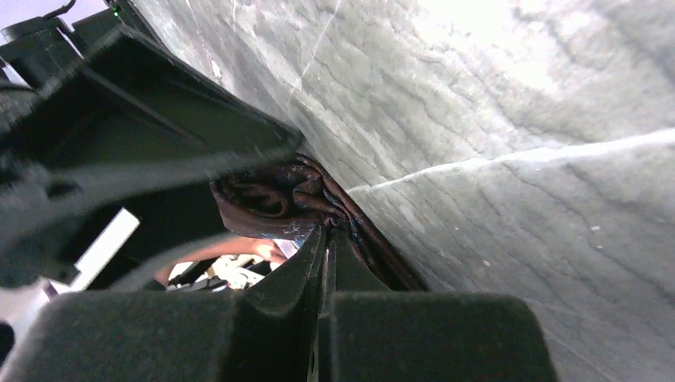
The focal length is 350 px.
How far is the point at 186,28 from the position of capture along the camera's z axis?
211 millimetres

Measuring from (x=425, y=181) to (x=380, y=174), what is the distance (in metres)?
0.021

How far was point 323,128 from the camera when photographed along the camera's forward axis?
116mm

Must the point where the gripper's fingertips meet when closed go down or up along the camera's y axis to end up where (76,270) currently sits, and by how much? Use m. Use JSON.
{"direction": "down", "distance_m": 0.021}

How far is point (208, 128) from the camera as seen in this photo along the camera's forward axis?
0.132m

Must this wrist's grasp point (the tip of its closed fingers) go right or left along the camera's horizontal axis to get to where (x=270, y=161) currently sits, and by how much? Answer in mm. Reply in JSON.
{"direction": "left", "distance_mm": 22}

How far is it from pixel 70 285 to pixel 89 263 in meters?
0.012

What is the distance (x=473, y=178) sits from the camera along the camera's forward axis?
65 millimetres

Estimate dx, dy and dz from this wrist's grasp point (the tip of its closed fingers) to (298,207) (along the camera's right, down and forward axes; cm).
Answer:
(-1.4, -1.1, 0.1)

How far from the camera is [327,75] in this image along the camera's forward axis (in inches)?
3.57

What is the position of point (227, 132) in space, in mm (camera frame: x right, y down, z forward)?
(-45, -22, 132)

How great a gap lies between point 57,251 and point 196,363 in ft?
0.547

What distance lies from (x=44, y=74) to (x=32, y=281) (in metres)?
0.351

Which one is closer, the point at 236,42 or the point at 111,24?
the point at 236,42

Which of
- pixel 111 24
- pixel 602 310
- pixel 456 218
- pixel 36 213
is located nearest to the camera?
pixel 602 310

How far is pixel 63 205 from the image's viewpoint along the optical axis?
0.113m

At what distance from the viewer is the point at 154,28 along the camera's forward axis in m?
0.363

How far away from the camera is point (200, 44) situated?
20.7cm

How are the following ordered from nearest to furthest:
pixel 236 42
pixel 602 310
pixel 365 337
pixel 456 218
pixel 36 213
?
pixel 365 337 < pixel 602 310 < pixel 456 218 < pixel 36 213 < pixel 236 42

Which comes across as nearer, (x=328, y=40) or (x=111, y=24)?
(x=328, y=40)

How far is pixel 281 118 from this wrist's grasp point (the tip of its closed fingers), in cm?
5.5

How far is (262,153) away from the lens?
0.428 ft

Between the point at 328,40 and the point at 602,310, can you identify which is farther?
the point at 328,40

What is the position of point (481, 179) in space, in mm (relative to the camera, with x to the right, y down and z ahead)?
(25, -2, 63)

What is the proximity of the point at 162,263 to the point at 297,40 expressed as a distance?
5.65 inches

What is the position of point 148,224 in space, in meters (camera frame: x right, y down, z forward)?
(-0.103, 0.019, 0.181)

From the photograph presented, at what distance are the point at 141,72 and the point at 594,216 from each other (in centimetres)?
15.4
